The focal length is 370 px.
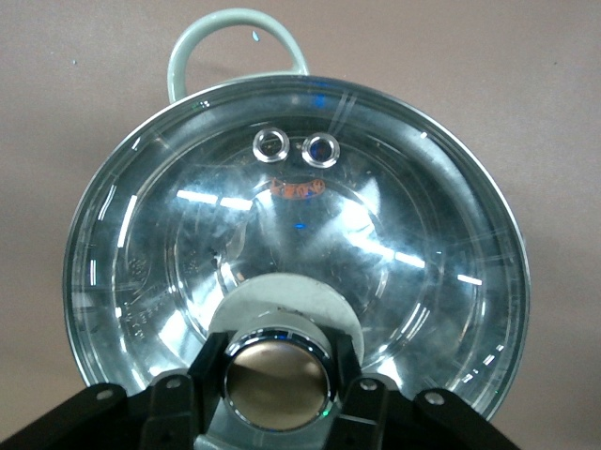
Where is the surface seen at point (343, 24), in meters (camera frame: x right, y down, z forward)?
(0.031, -0.158, 0.279)

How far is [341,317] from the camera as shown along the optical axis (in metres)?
0.155

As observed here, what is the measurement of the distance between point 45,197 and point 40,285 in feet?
0.275

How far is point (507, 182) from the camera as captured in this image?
0.298 metres

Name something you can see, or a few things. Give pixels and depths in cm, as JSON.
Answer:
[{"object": "coppery knob", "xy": [278, 379], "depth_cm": 13.2}]

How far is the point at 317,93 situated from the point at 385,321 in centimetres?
11.7

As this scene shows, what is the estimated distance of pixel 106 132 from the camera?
303 millimetres

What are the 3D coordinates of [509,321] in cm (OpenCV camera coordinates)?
(10.0, 4.5, 17.5)

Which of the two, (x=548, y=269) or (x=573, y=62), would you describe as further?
(x=548, y=269)

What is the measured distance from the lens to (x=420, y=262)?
183mm

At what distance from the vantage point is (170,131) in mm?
168

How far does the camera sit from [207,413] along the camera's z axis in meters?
0.128

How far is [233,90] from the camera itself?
0.534ft

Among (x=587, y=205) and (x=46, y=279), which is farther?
(x=46, y=279)

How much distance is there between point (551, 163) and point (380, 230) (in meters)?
0.206

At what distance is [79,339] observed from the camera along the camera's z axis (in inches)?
7.35

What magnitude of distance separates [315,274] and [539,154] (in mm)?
231

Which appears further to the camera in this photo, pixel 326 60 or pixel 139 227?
pixel 326 60
